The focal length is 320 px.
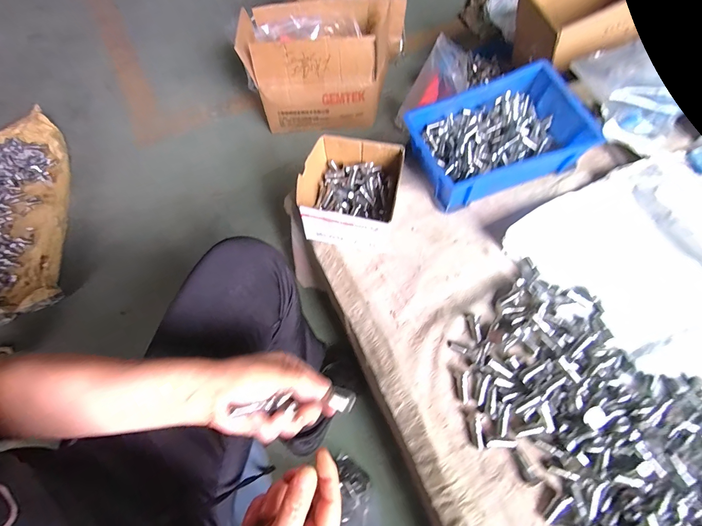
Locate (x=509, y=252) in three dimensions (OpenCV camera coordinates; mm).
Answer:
(243, -16, 489)

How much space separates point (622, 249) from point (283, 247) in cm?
72.9

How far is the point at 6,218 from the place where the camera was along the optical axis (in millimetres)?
961

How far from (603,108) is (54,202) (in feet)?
4.78

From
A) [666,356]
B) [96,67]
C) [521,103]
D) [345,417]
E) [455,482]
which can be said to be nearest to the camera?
[455,482]

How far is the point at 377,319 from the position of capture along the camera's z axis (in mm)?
446

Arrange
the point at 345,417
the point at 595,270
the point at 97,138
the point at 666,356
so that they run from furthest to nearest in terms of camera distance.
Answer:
1. the point at 97,138
2. the point at 345,417
3. the point at 595,270
4. the point at 666,356

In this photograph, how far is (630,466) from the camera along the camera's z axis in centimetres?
33.9

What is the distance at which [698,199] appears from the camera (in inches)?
19.49

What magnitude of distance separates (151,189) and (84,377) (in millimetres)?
892

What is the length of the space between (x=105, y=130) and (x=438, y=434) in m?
1.42

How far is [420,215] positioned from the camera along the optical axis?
20.78 inches

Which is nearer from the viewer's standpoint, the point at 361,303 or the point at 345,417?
the point at 361,303

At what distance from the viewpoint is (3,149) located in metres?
1.08

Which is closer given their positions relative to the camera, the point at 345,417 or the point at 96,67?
the point at 345,417

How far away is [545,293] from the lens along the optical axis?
1.488 feet

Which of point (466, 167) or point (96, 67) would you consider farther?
point (96, 67)

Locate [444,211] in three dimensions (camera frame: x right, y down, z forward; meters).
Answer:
(0.154, -0.085, 0.527)

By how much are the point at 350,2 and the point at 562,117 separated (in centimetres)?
79.0

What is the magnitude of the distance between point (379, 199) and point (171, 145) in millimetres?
958

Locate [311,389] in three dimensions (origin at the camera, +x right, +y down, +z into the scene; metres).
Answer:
(-0.036, 0.114, 0.288)

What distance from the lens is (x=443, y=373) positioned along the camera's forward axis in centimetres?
41.4

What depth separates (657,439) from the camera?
0.36m
